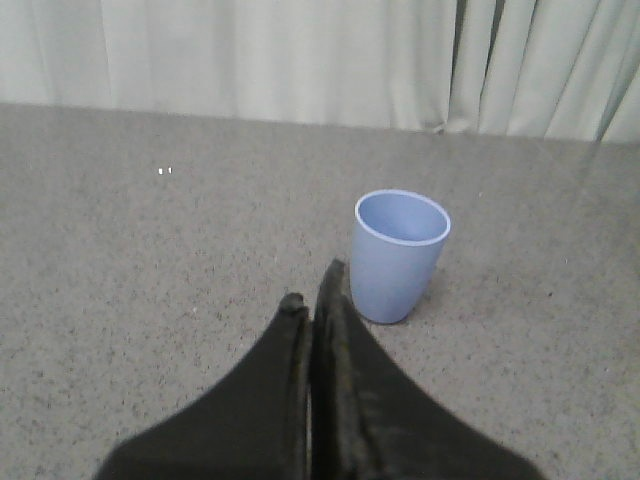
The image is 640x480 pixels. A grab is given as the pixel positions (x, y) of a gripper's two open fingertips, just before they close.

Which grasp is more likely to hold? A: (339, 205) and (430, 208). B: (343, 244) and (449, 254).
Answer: B

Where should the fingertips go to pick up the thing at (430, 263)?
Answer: [[344, 230], [449, 256]]

